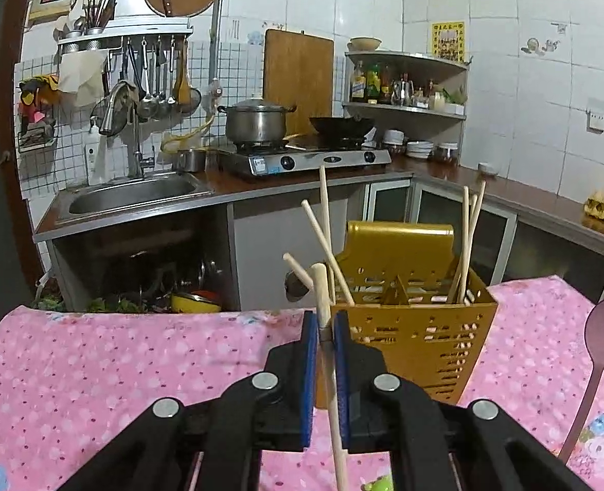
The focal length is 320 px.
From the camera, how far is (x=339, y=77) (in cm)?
166.7

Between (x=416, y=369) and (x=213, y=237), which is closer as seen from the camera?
(x=416, y=369)

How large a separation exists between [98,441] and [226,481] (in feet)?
0.948

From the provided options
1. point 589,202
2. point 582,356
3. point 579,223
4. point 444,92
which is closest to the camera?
point 582,356

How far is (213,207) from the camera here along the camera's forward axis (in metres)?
1.023

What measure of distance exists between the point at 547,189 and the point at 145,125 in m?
1.995

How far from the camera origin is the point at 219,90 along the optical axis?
48.64 inches

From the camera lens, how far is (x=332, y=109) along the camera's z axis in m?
1.733

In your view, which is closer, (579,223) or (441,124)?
(579,223)

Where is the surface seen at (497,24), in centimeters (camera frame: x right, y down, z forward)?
(109.7, -128.2, 123.6)

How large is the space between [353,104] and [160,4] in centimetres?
119.3

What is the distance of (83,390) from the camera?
0.864ft

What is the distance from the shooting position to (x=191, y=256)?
4.297 ft

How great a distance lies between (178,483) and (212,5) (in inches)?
63.39

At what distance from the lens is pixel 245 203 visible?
1029mm

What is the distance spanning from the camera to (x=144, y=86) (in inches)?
41.32

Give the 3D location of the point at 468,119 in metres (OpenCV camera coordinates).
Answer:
(0.985, -0.757, 1.608)

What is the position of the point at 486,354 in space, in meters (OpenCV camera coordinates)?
(0.229, 0.139, 0.332)

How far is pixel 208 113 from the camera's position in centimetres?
133.0

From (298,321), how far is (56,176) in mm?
1289

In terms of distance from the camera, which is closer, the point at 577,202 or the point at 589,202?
the point at 589,202

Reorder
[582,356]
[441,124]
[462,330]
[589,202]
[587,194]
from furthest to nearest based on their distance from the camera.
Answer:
[441,124], [587,194], [589,202], [582,356], [462,330]

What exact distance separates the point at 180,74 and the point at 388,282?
128.9 cm
